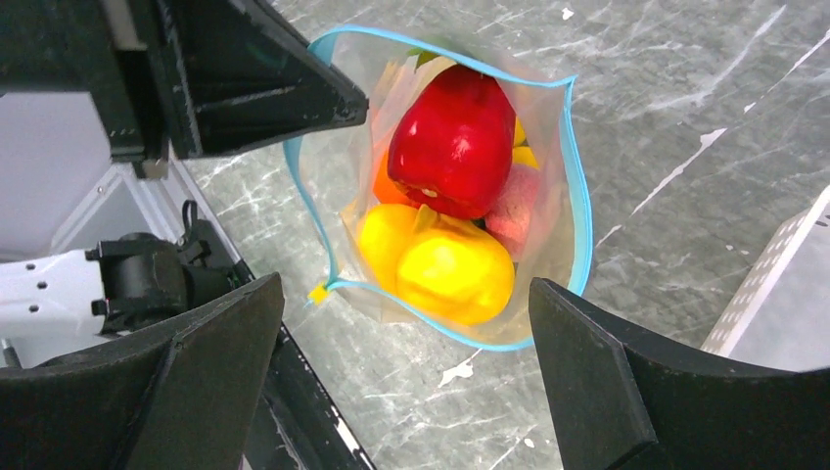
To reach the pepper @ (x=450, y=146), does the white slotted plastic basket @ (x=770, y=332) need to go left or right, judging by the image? Left.
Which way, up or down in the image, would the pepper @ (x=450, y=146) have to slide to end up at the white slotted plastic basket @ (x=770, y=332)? Down.
